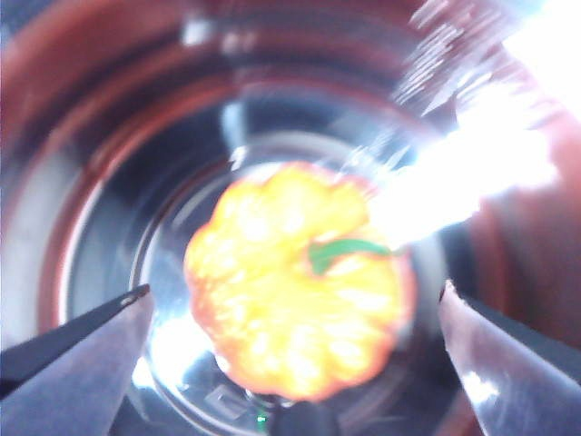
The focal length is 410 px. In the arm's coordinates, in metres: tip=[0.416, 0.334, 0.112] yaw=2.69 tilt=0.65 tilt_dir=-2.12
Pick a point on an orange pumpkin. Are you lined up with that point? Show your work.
Orange pumpkin: pixel (301, 300)
Where the gripper would land, going straight down: (297, 295)
Gap right in the image ≈ 0.001 m
Gap up in the image ≈ -0.002 m
Image right, in the arm's axes = (cos(yaw), sin(yaw)) = (cos(2.69), sin(2.69)) = (-0.900, 0.436)
Image up, in the arm's axes = (-sin(yaw), cos(yaw)) = (-0.436, -0.900)
Move = gap right × image right + gap up × image up = 0.001 × (-0.900, 0.436) + (-0.002) × (-0.436, -0.900) = (0.000, 0.002) m
New position = tip + move = (0.416, 0.334) + (0.000, 0.002) = (0.416, 0.336) m
Length of the move = √(0.000² + 0.002²) = 0.002 m
Lined up (within 0.02 m)? 0.002 < 0.02, so yes
